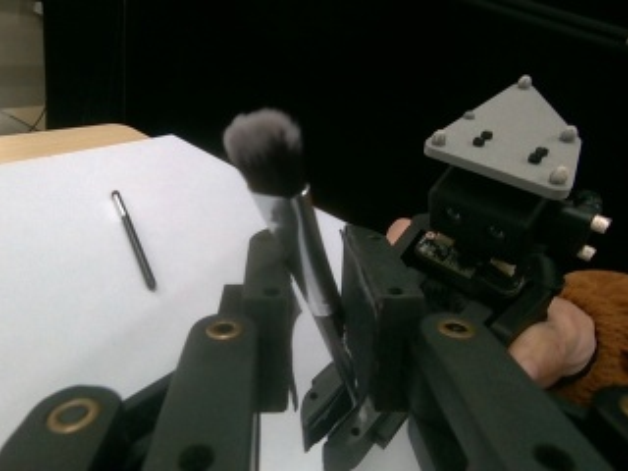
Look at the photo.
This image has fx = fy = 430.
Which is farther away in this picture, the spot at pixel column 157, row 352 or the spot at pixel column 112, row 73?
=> The spot at pixel column 112, row 73 is deeper.
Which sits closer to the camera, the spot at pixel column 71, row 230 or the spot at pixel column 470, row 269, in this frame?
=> The nearer one is the spot at pixel column 470, row 269.
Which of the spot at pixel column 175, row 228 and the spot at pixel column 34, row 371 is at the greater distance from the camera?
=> The spot at pixel column 175, row 228 is deeper.
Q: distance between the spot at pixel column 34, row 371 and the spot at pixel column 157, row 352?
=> About 7.2 cm.
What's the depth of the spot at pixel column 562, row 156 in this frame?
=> Estimated at 16.7 cm.
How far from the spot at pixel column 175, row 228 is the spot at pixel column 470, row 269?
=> It comes to 29.4 cm.
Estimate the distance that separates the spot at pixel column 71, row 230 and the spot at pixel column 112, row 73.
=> Around 117.0 cm, point to point.
